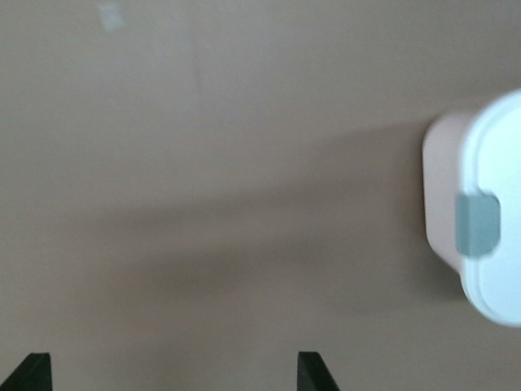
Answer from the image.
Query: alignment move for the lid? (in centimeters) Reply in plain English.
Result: Shift 29.7 cm to the right and 4.6 cm up.
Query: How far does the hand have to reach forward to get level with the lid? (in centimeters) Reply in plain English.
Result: Roughly 23.7 cm.
